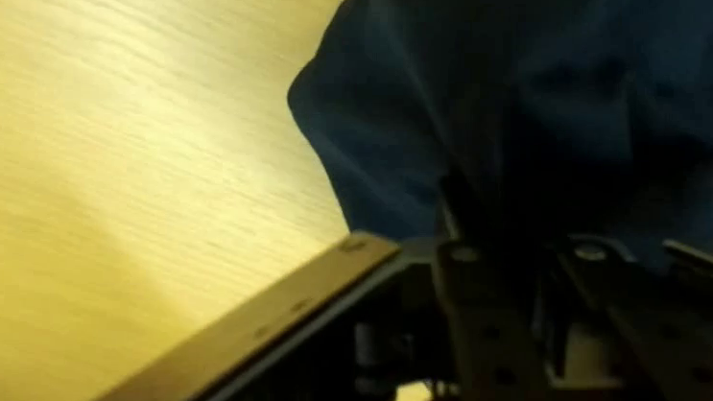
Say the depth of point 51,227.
35.6cm
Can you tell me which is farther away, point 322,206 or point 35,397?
point 35,397
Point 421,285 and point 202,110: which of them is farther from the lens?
point 202,110
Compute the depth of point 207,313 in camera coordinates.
38.8cm
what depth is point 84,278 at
37.6cm
